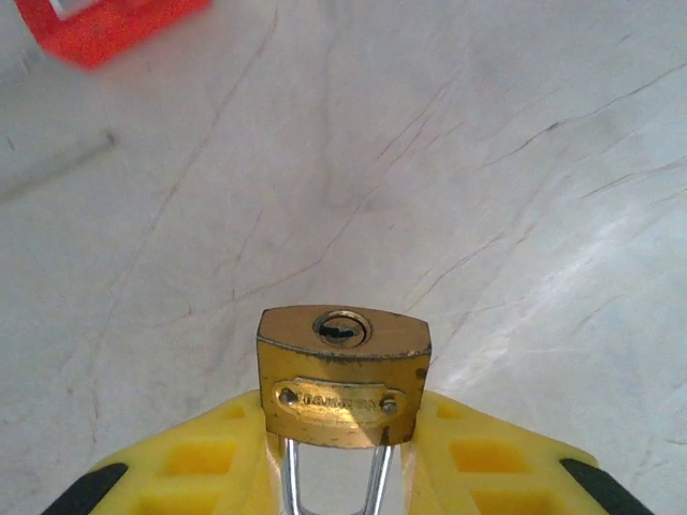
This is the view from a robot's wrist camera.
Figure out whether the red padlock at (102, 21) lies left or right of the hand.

Left, as far as I can tell.

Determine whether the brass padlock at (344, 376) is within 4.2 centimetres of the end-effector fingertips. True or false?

true

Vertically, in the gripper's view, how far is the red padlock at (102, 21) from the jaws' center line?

8.0 centimetres up in the tool frame.

